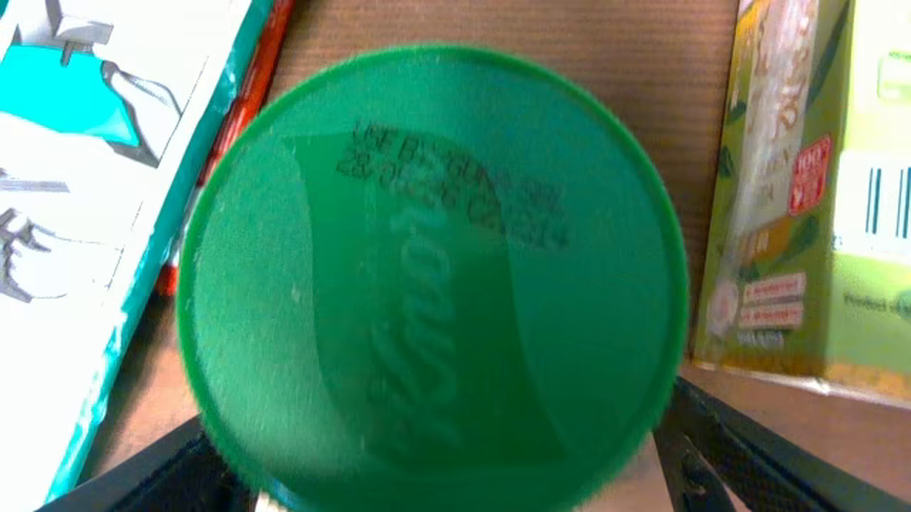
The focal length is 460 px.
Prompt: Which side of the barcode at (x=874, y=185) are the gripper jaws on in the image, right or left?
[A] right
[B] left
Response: [B]

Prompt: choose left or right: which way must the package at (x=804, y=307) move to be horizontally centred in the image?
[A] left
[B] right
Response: [A]

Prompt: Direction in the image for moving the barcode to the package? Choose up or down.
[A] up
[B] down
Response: [B]

